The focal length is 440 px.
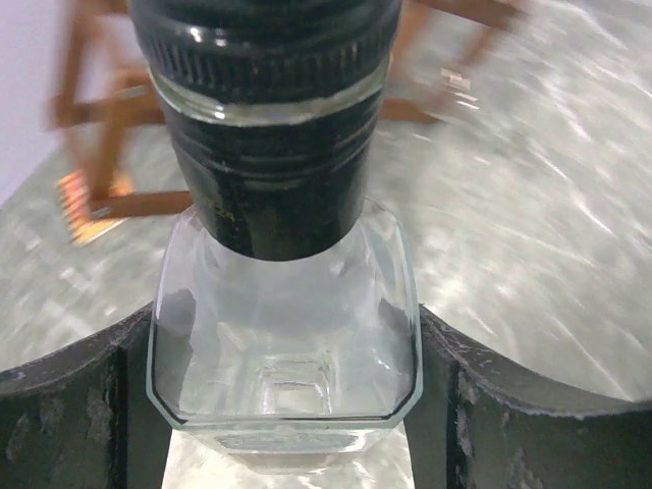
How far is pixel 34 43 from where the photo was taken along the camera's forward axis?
1.670 ft

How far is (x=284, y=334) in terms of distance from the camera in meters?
0.102

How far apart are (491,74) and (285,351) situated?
0.468 meters

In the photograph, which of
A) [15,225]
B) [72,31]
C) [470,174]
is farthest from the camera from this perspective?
[15,225]

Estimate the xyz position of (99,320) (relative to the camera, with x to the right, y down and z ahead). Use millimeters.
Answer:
(-244, 82, 462)

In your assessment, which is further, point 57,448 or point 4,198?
point 4,198

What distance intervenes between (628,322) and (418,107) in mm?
260

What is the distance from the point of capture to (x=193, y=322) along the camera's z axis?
0.345 feet

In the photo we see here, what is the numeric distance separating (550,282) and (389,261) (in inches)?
12.67

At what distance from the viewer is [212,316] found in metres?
0.104

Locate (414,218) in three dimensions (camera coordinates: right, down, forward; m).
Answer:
(0.085, -0.025, 0.431)

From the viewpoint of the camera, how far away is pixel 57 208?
53.8 centimetres

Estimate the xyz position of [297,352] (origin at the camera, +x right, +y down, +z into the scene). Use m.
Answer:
(-0.007, 0.025, 0.101)

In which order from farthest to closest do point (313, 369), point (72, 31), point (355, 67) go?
point (72, 31)
point (313, 369)
point (355, 67)

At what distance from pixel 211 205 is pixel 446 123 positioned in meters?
0.427

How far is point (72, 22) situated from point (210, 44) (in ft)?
1.111

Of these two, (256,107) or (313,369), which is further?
(313,369)

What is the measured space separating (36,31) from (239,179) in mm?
593

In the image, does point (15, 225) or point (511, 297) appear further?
point (15, 225)

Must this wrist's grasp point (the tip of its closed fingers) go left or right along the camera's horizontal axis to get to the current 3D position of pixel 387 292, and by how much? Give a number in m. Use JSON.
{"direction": "right", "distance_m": 0.026}

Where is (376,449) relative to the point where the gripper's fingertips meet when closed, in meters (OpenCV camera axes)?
(0.052, 0.149, 0.209)

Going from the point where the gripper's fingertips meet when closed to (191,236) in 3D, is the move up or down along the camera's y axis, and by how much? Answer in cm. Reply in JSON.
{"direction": "up", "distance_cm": 2.0}

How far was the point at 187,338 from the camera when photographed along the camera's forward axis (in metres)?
0.104

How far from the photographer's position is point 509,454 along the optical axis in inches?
2.50

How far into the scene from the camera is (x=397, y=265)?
0.375 ft

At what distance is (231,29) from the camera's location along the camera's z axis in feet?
0.173

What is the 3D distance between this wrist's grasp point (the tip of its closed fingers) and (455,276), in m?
0.282
